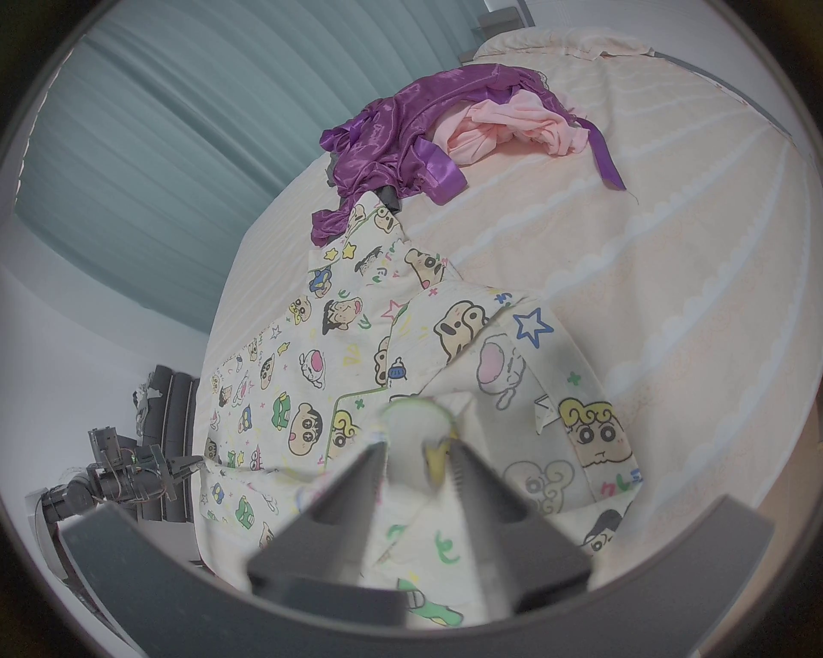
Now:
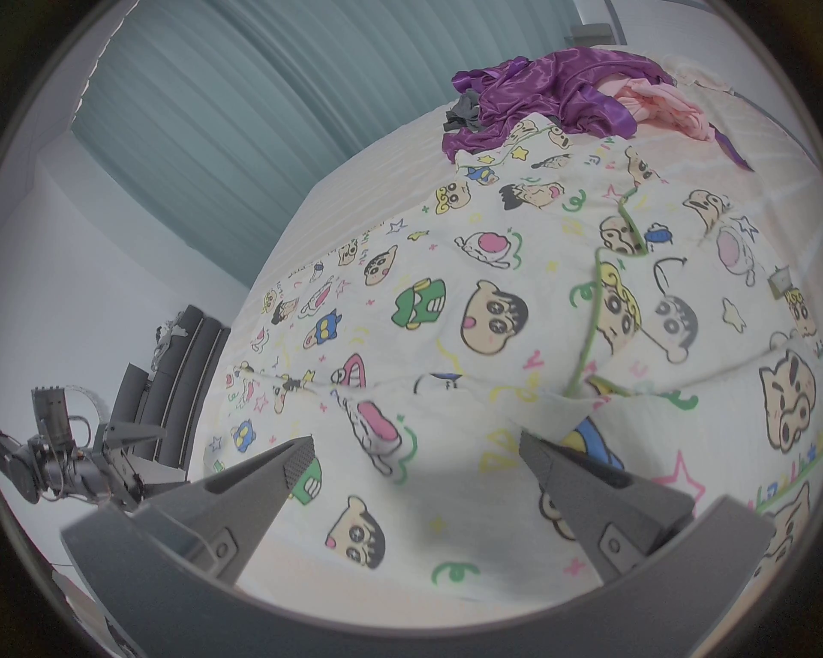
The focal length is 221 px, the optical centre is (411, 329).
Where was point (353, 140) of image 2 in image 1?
[273, 180]
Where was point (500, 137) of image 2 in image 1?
[349, 218]
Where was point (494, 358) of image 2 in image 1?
[305, 457]
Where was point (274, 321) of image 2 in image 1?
[221, 404]
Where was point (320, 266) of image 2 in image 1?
[240, 359]
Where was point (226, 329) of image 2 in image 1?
[196, 381]
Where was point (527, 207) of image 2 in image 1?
[332, 332]
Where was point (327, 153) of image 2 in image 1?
[253, 195]
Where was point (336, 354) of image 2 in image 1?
[252, 441]
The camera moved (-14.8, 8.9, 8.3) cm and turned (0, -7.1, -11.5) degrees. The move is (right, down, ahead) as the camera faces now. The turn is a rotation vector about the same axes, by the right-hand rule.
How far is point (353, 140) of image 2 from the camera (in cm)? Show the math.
In image 1: (273, 180)
Lens distortion: too large to triangulate
Estimated depth ~ 105.8 cm
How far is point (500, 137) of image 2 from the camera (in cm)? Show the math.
In image 1: (349, 218)
Lens distortion: too large to triangulate
Estimated depth ~ 24.0 cm
